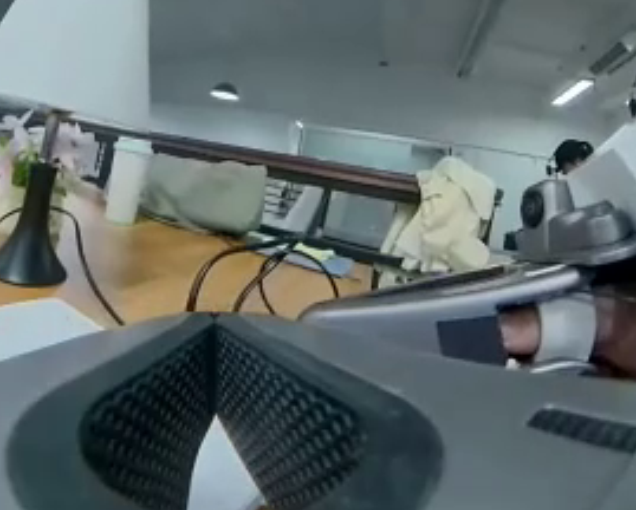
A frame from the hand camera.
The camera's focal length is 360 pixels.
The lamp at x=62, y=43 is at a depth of 22.3 cm.
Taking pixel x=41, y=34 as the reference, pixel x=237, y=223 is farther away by 59.9 cm.
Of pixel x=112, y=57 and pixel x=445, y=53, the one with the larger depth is pixel x=445, y=53.
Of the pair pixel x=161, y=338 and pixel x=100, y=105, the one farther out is pixel x=100, y=105.
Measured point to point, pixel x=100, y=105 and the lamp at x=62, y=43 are 7.0 cm apart.
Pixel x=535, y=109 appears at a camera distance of 537.3 cm.
